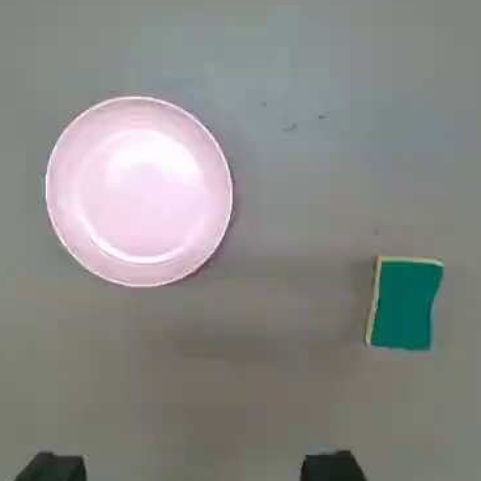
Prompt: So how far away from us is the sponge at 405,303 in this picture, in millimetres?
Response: ~558 mm

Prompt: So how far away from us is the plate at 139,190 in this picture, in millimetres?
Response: ~552 mm

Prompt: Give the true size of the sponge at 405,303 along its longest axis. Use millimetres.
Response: ~102 mm

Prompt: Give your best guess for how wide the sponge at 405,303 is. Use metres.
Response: ~0.068 m

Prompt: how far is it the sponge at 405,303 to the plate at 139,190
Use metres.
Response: ~0.319 m

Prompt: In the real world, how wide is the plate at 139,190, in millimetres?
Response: ~200 mm

